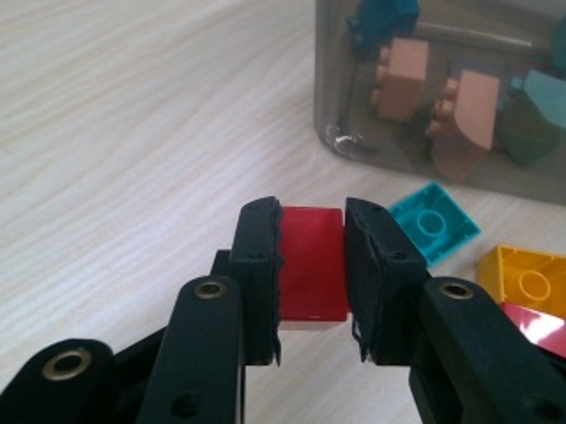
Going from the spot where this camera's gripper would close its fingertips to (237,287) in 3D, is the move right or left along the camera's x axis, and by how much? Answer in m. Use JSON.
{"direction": "left", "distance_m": 0.017}

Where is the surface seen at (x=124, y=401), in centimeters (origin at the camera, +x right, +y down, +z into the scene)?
(-2.6, 3.1, 6.2)

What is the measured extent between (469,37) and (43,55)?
0.861ft

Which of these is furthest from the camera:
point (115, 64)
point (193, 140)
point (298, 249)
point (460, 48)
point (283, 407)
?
point (115, 64)

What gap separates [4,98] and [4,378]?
6.69 inches

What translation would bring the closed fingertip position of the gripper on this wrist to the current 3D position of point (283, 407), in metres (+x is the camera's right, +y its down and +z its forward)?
(-0.008, 0.076, 0.050)

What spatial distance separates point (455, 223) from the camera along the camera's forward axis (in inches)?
7.23

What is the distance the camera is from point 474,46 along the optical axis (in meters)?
0.189

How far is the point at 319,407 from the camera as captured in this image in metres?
0.163

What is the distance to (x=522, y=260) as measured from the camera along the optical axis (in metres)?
0.175

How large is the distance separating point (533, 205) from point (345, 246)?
0.514 ft

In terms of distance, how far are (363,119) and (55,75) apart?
20.1cm

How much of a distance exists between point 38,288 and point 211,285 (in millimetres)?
154

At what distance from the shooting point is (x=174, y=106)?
0.235 meters

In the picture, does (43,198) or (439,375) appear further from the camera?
(43,198)

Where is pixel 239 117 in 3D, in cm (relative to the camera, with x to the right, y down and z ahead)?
(-2.6, -5.7, 23.2)

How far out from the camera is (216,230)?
19.9cm

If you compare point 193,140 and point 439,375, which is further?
point 193,140

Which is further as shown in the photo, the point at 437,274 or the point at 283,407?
the point at 437,274

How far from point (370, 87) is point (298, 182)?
0.063 meters

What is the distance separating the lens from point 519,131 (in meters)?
0.182

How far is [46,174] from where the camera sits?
0.213 meters

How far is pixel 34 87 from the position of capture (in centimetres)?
24.2

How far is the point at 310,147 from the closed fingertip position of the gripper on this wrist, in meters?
0.119

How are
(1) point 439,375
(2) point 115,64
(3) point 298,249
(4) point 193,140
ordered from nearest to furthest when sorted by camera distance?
(1) point 439,375, (3) point 298,249, (4) point 193,140, (2) point 115,64

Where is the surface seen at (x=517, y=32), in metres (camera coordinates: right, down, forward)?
(0.121, -0.093, 0.198)

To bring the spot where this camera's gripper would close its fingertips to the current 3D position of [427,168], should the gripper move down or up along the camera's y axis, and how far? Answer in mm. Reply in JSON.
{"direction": "up", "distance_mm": 31}
